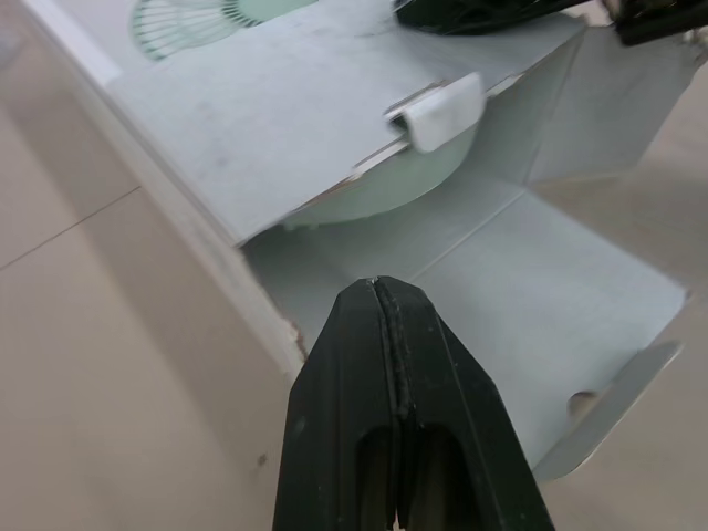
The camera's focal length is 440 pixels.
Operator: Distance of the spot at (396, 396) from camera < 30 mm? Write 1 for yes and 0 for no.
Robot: 0
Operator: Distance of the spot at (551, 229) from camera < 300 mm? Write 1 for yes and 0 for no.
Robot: 1
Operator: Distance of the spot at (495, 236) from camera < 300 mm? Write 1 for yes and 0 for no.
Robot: 1
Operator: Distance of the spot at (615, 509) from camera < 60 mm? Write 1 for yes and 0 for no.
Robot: 0
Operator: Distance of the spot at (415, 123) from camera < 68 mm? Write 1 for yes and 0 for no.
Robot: 0
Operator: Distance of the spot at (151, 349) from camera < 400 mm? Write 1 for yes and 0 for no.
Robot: 1
